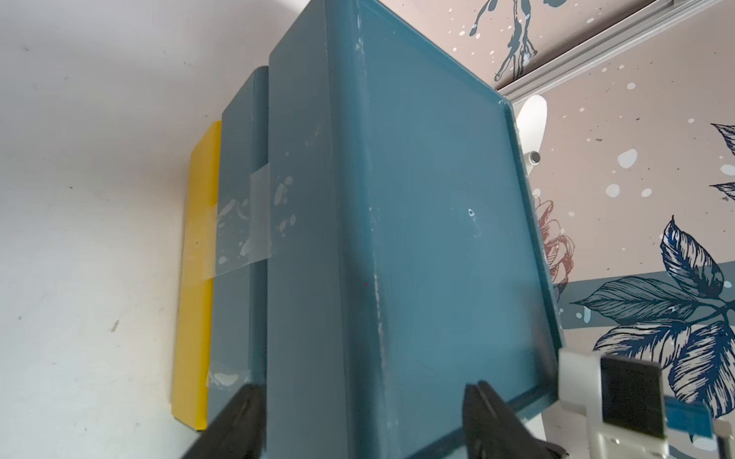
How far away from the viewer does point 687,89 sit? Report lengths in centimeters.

approximately 58.2 centimeters

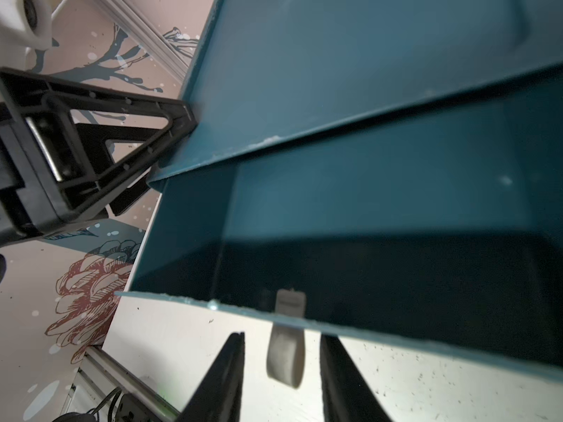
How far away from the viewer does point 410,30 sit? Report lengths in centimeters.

approximately 8.5 centimeters

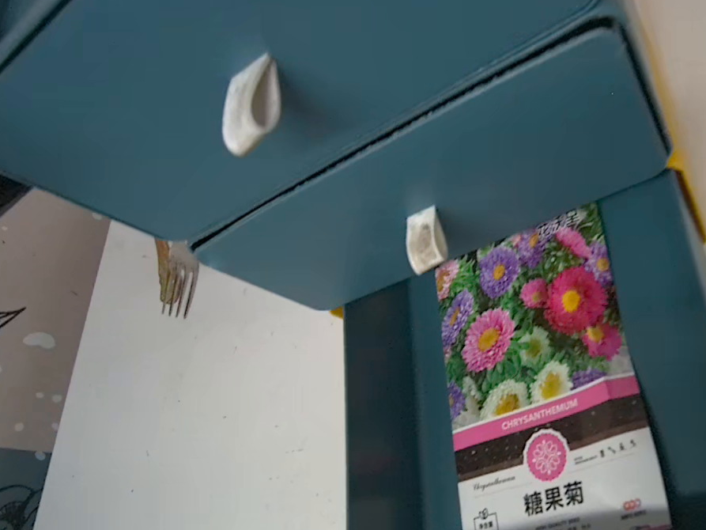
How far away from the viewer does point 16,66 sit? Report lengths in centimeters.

approximately 16.9 centimeters

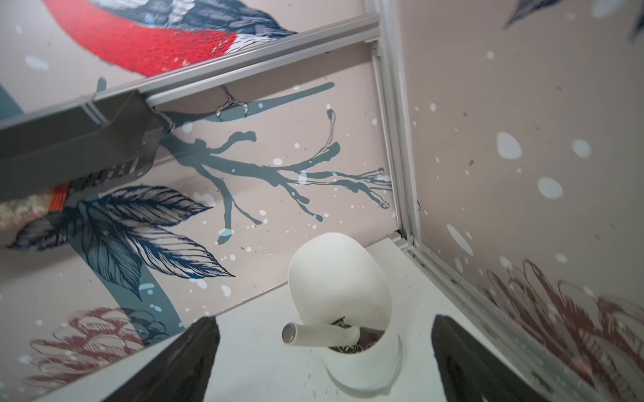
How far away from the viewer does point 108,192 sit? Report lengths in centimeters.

approximately 41.3 centimeters

